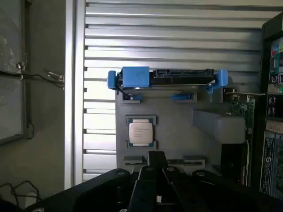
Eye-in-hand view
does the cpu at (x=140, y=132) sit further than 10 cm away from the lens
yes
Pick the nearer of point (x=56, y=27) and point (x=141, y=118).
point (x=141, y=118)
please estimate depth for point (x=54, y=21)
111.4 cm
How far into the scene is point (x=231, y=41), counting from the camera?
32.2 cm
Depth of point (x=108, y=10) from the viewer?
32.5 cm
